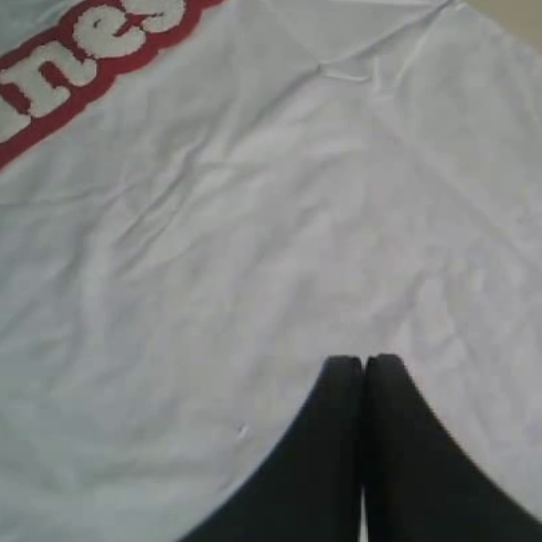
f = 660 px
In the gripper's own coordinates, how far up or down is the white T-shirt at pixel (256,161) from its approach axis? down 1.1 inches
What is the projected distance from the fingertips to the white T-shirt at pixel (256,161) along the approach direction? 10.8 inches
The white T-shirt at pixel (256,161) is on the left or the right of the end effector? left
